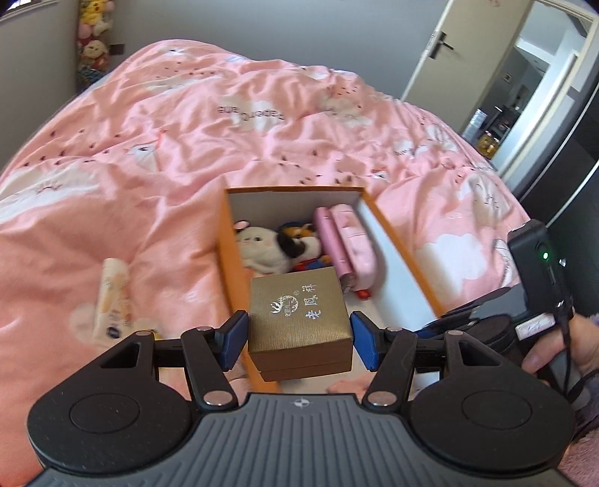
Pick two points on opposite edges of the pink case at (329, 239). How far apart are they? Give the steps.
True span ≈ 12.4 cm
Endpoints: (317, 208), (350, 289)
Span in the image = √((350 - 317)² + (289 - 208)²) = 87 px
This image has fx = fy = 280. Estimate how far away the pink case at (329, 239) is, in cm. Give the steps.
Distance from the camera = focal length · true span / span in the image = 280 · 12.4 / 87 = 39.9 cm
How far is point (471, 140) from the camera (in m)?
3.328
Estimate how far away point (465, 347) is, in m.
0.082
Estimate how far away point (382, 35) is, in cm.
152.4
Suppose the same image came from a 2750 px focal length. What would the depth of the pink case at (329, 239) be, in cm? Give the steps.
Distance from the camera = focal length · true span / span in the image = 2750 · 12.4 / 87 = 392.0 cm
